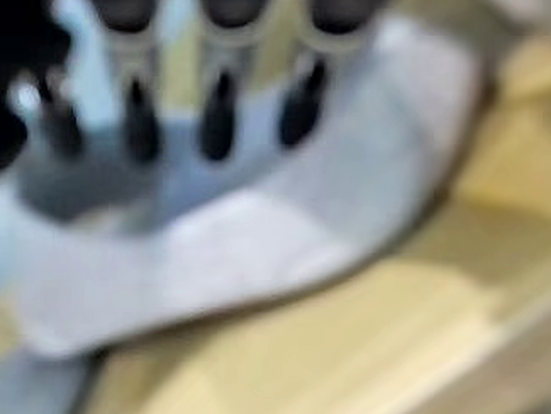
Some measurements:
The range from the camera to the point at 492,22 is 17 cm.
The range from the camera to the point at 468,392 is 11 cm.
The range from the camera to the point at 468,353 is 11 cm.
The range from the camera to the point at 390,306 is 13 cm.
